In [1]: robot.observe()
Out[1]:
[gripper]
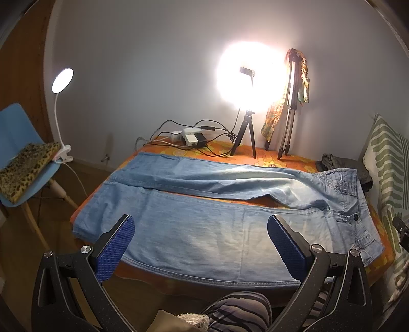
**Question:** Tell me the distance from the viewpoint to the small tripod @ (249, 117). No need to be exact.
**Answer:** 57 centimetres

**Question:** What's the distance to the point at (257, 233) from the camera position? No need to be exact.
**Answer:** 32 centimetres

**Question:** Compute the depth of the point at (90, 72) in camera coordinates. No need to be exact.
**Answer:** 66 centimetres

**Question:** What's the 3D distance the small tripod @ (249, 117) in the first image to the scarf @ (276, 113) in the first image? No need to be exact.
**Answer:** 13 centimetres

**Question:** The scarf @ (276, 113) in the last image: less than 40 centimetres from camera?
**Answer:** no

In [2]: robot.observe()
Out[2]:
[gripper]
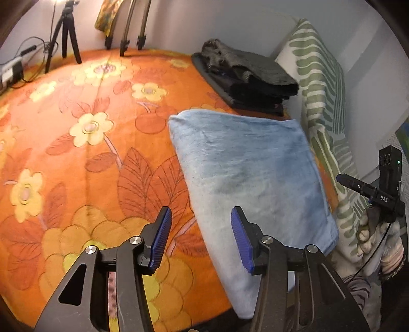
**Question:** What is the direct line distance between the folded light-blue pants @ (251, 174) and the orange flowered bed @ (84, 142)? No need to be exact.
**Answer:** 20 centimetres

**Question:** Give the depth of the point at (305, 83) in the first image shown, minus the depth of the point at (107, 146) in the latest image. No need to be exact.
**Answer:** 28 centimetres

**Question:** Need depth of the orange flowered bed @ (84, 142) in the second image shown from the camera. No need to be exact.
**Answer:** 15 centimetres

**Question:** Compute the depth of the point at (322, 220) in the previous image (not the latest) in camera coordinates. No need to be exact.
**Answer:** 33 centimetres

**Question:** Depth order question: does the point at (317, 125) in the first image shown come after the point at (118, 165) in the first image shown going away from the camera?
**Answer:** no

